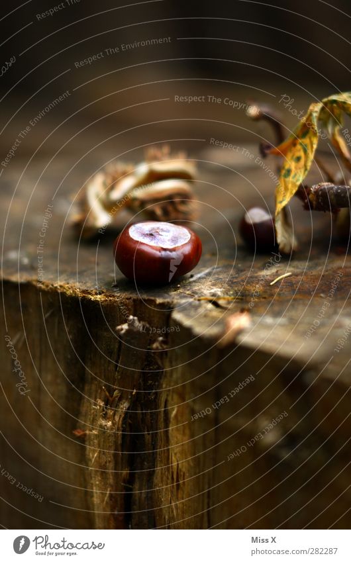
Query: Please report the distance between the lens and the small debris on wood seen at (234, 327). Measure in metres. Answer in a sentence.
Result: In camera coordinates, the small debris on wood seen at (234, 327) has a depth of 0.286 m.
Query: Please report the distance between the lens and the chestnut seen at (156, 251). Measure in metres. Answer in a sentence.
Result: In camera coordinates, the chestnut seen at (156, 251) has a depth of 0.304 m.
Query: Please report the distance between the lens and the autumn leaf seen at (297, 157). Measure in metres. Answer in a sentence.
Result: In camera coordinates, the autumn leaf seen at (297, 157) has a depth of 0.327 m.
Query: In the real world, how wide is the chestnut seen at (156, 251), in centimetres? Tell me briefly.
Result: The chestnut seen at (156, 251) has a width of 3.2 cm.
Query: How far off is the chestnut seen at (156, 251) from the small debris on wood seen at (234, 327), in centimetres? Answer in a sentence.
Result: The estimated distance from the chestnut seen at (156, 251) to the small debris on wood seen at (234, 327) is 4.1 cm.
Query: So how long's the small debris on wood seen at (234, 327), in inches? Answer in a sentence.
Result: The true length of the small debris on wood seen at (234, 327), not its pixel size, is 0.6 in.
